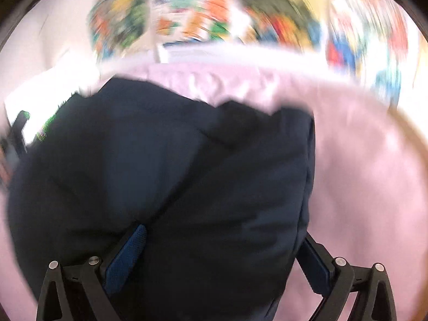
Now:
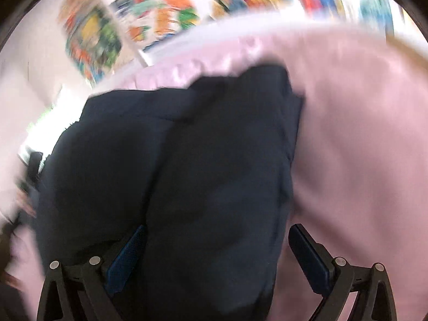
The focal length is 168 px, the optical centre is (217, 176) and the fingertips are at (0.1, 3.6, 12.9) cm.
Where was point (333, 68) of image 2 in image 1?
[341, 128]
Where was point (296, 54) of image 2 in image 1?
[310, 102]
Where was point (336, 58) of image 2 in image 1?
[345, 119]
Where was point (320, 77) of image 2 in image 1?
[329, 133]
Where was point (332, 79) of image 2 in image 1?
[339, 138]
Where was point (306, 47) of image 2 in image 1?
[319, 98]
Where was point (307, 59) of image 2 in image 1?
[319, 111]
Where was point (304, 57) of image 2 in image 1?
[318, 109]
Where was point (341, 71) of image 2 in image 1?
[348, 132]
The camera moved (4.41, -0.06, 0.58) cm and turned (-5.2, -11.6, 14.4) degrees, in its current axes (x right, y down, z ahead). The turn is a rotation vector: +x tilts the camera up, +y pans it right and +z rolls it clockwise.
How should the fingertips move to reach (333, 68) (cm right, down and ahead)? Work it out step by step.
Match in image 1: (341, 128)
Lens distortion: large, but it mostly cancels out here
With the camera's turn undone = (341, 128) rotated by (5.2, 11.6, -14.4) degrees = (388, 58)
Shift in x = 388 - 333 = 55 px
Pixels from centre = 388 - 217 = 171 px
Depth = (focal length * move right - pixels from centre * move ahead) / shift = (168 * 4.41 - 171 * 0.58) / 55 = (740.88 - 99.18) / 55 = 641.7 / 55 = 11.7 cm
Right of the camera ≈ 12.2 cm
Down from the camera ≈ -11.4 cm
From the fingertips = (right, down, depth) - fingertips = (12.2, -11.4, 11.7) - (0.1, 3.6, 12.9) = (12.1, -15.0, -1.2) cm
Between the fingers? no
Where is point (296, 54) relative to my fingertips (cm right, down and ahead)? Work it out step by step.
Match in image 1: (310, 102)
Lens distortion: too large to triangulate
Depth ≈ 18.0 cm
Right of the camera ≈ 11.7 cm
Down from the camera ≈ -18.1 cm
From the fingertips = (right, down, depth) - fingertips = (11.7, -18.1, 18.0) - (0.1, 3.6, 12.9) = (11.6, -21.7, 5.1) cm
Between the fingers? no
